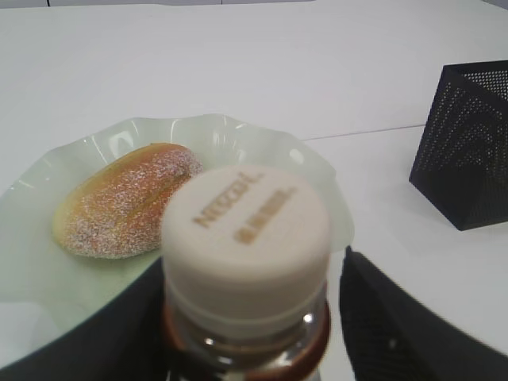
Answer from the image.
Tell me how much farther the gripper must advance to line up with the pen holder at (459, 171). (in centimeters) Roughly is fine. 19 cm
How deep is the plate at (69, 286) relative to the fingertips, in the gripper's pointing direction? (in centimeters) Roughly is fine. 9 cm
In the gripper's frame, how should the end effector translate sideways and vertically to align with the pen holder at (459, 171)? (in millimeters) 154 mm to the right; 31 mm down
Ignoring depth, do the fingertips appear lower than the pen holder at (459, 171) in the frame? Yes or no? yes
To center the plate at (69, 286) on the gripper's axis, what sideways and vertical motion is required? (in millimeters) 113 mm to the left; 71 mm down
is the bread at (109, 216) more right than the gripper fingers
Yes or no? no
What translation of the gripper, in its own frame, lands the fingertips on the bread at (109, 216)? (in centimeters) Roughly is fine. 9 cm to the left; 4 cm down; 12 cm forward
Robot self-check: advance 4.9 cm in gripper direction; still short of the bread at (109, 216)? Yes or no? yes
